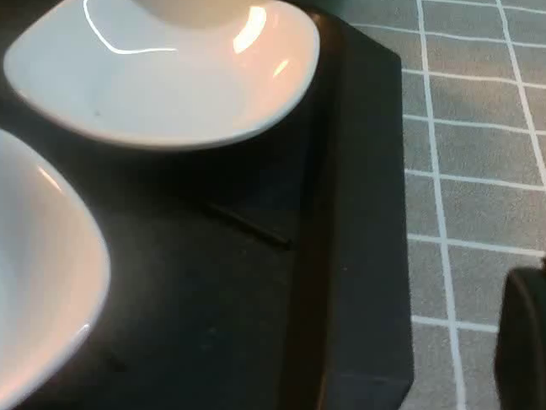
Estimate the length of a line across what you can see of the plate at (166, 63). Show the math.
Physical span ≈ 12.8 cm
Edge pixels: (25, 31), (301, 96)
Span in pixels = √((301 - 25)² + (96 - 31)²) = 284 px
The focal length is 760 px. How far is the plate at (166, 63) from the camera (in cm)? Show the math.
Depth = focal length × physical span / span in pixels = 760 × 12.8 / 284 = 34.3 cm
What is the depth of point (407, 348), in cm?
23.4
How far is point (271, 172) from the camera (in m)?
0.330
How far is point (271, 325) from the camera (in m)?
0.267
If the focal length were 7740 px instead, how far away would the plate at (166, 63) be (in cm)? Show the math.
Depth = focal length × physical span / span in pixels = 7740 × 12.8 / 284 = 348.8 cm
